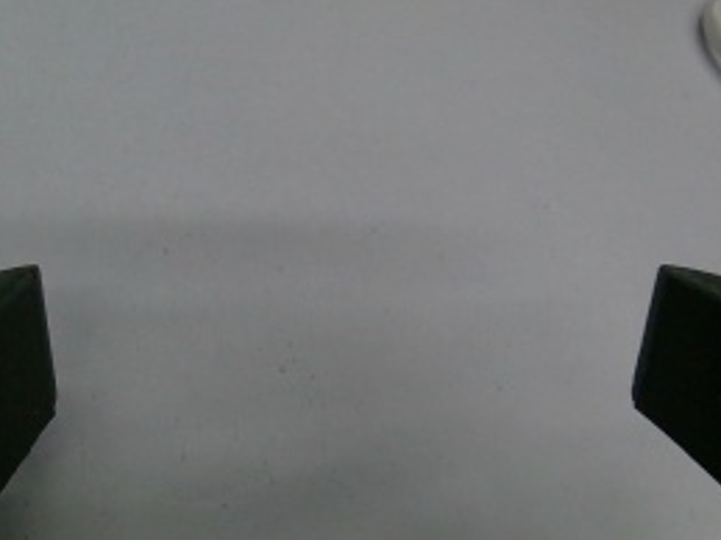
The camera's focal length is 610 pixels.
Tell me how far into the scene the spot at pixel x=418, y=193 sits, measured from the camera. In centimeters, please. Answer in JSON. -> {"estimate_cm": 15.3}
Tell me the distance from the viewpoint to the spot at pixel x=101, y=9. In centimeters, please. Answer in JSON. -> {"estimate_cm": 14.8}
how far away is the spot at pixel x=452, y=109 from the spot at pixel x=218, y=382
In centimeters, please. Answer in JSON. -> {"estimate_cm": 10.4}
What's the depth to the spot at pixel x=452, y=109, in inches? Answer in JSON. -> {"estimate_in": 6.8}
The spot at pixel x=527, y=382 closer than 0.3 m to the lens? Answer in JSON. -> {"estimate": true}
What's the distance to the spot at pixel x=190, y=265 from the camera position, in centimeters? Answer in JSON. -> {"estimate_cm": 12.2}
